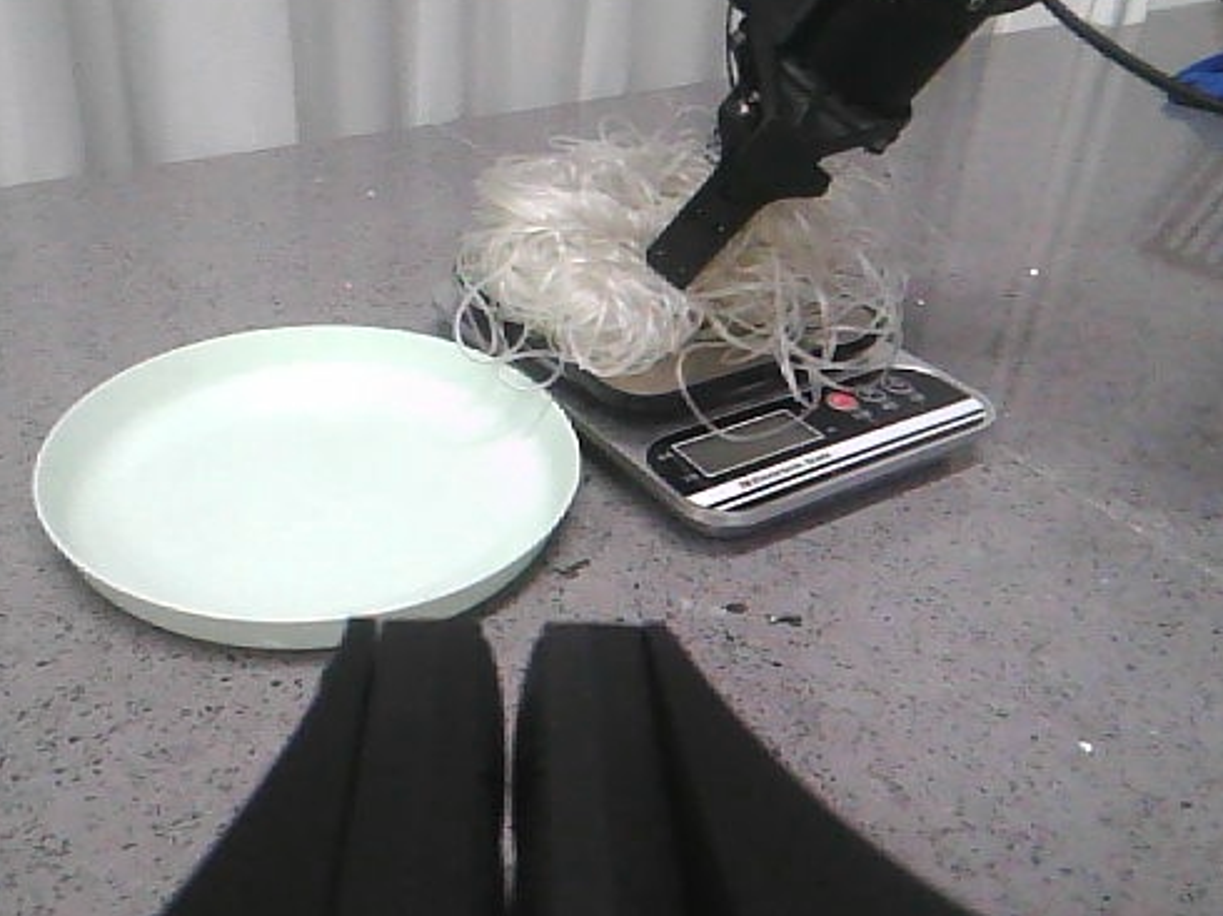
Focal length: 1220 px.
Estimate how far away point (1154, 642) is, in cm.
38.1
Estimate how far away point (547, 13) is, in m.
0.843
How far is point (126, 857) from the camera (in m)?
0.300
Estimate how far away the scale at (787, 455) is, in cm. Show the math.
Physical size ≈ 13.7 cm
Opposite edges: (612, 460), (978, 434)
Size in pixels = sqrt((978 - 612)^2 + (460 - 434)^2) = 367 px
Depth = focal length * physical size / size in pixels = 1220 * 13.7 / 367 = 45.5 cm
